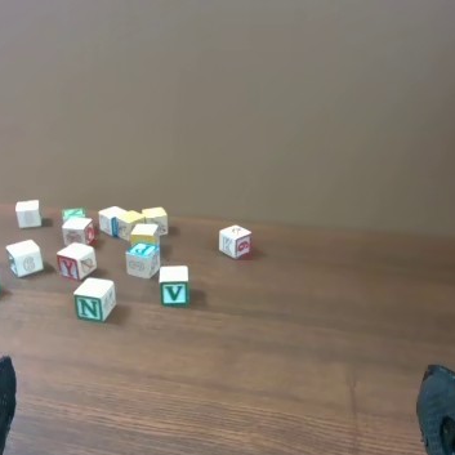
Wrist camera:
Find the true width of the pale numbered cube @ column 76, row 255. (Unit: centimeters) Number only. 4.3
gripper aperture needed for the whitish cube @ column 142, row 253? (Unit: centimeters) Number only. 3.7
